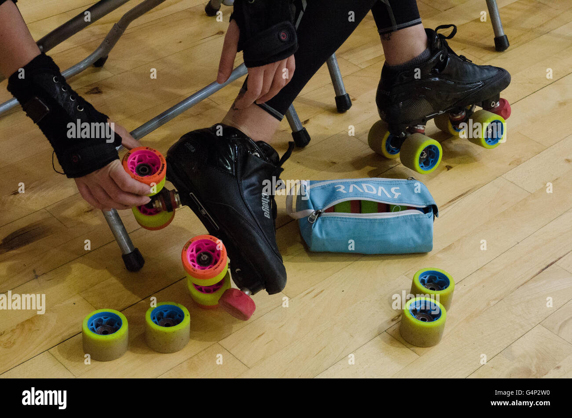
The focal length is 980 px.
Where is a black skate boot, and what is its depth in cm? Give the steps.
Location: (233, 204)
Opposite edges: (207, 129), (251, 314)
Span in the image = √((251 - 207)² + (314 - 129)²) = 190 px
Real span ≈ 25.7 cm
Distance from the camera = focal length × real span / span in the image = 980 × 25.7 / 190 = 132.6 cm
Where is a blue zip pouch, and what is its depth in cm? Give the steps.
Location: (365, 215)
Opposite edges: (287, 209), (438, 215)
Span in the image = √((438 - 287)² + (215 - 209)²) = 151 px
Real span ≈ 21.8 cm
Distance from the camera = focal length × real span / span in the image = 980 × 21.8 / 151 = 141.5 cm
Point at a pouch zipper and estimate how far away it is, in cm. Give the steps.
Location: (361, 216)
Opposite edges: (308, 217), (422, 212)
Span in the image = √((422 - 308)² + (217 - 212)²) = 114 px
Real span ≈ 16.5 cm
Distance from the camera = focal length × real span / span in the image = 980 × 16.5 / 114 = 141.8 cm
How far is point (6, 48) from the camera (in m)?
1.22
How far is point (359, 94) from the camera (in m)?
1.81
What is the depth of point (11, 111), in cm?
172.6
